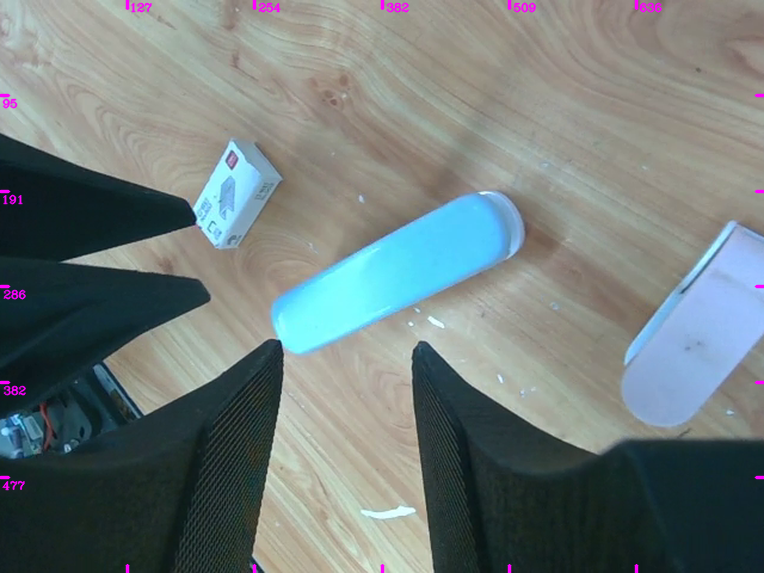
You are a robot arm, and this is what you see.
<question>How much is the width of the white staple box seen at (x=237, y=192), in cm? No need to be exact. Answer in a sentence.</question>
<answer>The white staple box seen at (x=237, y=192) is approximately 3 centimeters in width.</answer>
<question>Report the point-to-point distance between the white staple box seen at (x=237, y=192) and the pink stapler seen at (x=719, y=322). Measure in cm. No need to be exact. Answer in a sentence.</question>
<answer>The distance of the white staple box seen at (x=237, y=192) from the pink stapler seen at (x=719, y=322) is about 22 centimeters.</answer>
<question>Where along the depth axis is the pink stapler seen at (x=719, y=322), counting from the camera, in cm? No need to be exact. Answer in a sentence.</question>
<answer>From the viewpoint of this photo, the pink stapler seen at (x=719, y=322) is 15 centimeters away.</answer>
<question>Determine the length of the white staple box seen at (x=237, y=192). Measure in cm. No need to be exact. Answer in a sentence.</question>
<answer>The longest visible dimension of the white staple box seen at (x=237, y=192) is 6 centimeters.</answer>
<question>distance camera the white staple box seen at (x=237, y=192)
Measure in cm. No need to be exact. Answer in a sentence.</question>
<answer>The z-distance from the camera to the white staple box seen at (x=237, y=192) is 28 centimeters.</answer>
